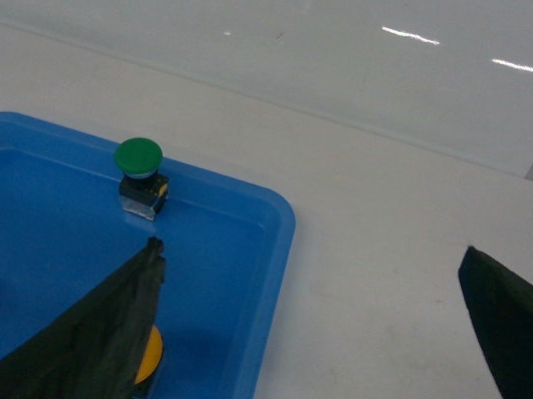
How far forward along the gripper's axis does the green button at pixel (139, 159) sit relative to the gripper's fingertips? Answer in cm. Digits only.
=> 20.1
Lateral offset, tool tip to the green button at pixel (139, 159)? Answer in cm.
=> left by 12.0
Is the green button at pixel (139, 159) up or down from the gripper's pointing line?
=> down
